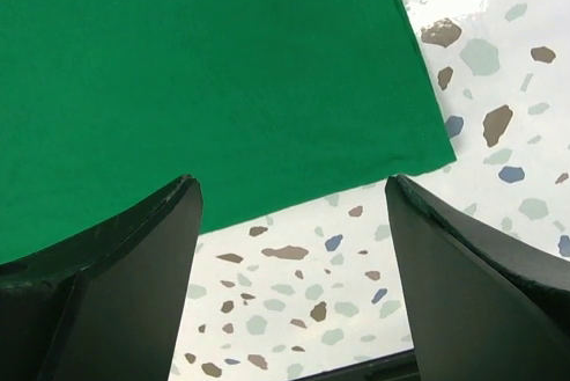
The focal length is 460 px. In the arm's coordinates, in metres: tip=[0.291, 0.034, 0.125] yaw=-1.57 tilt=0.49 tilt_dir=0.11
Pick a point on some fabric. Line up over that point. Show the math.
Fabric: pixel (141, 17)
Spot straight below the gripper: (306, 82)
Gap right in the picture ≈ -0.090 m
Gap up in the picture ≈ 0.036 m
Picture right, in the arm's axes = (cos(yaw), sin(yaw)) = (cos(-1.57), sin(-1.57)) = (0.001, -1.000)
Picture up, in the arm's axes = (-sin(yaw), cos(yaw)) = (1.000, 0.001)
Move = gap right · picture right + gap up · picture up = -0.090 · (0.001, -1.000) + 0.036 · (1.000, 0.001) = (0.036, 0.090) m
Goal = tip + move = (0.291, 0.034) + (0.036, 0.090) = (0.327, 0.124) m
Length of the move = √(0.036² + 0.090²) = 0.097 m
Lined up to begin with (within 0.02 m)? 0.097 ≥ 0.02, so no
